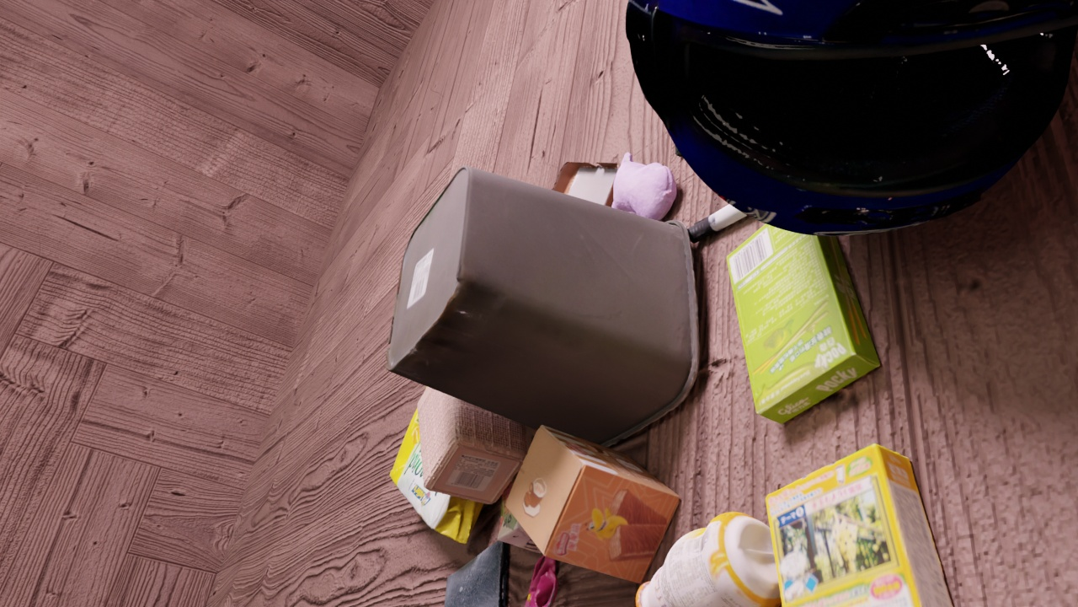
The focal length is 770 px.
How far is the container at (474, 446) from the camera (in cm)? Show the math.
Edge pixels: (416, 409), (526, 453)
True size: about 11.7 cm
Apparent size = sqrt((526 - 416)^2 + (453 - 409)^2) = 118 px
Depth = focal length * true size / apparent size = 770 * 11.7 / 118 = 76.3 cm
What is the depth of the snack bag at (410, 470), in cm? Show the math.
Edge pixels: (400, 444), (468, 541)
True size: about 14.6 cm
Apparent size = sqrt((468 - 400)^2 + (541 - 444)^2) = 118 px
Depth = focal length * true size / apparent size = 770 * 14.6 / 118 = 95.3 cm
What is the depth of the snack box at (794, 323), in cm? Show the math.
Edge pixels: (763, 225), (821, 401)
True size: about 13.4 cm
Apparent size = sqrt((821 - 763)^2 + (401 - 225)^2) = 185 px
Depth = focal length * true size / apparent size = 770 * 13.4 / 185 = 55.8 cm
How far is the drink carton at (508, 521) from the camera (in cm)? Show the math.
Edge pixels: (510, 485), (538, 552)
True size: about 7.2 cm
Apparent size = sqrt((538 - 510)^2 + (552 - 485)^2) = 73 px
Depth = focal length * true size / apparent size = 770 * 7.2 / 73 = 75.9 cm
